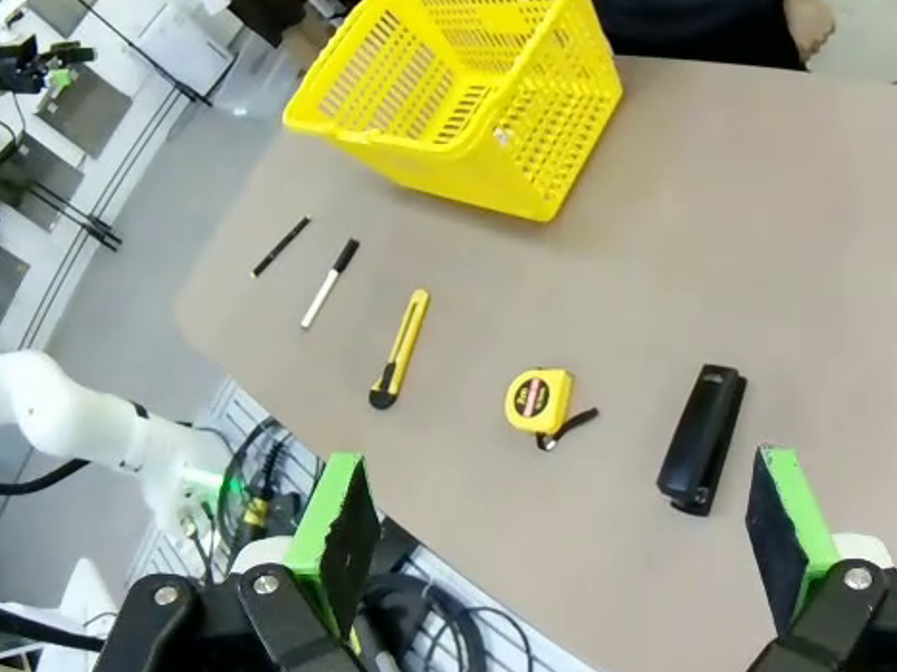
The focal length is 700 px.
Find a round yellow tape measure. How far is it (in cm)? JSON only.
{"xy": [538, 398], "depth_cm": 63.5}
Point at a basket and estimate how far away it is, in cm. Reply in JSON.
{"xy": [469, 131], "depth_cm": 58.6}
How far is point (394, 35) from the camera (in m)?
0.874
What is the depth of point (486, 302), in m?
0.751
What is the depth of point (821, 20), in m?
0.937
